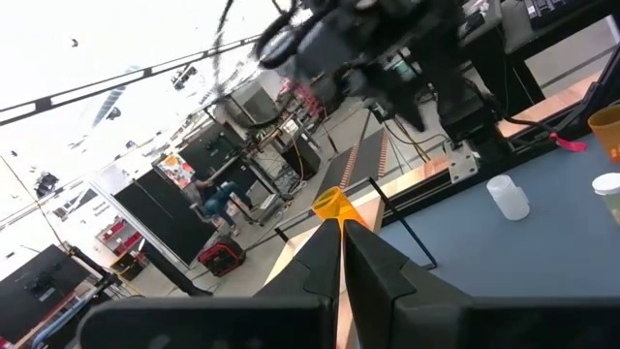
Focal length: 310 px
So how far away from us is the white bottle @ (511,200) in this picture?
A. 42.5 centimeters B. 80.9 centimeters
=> A
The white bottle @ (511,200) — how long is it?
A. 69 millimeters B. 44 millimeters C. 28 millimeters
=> A
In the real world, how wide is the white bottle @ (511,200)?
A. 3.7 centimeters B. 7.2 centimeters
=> A
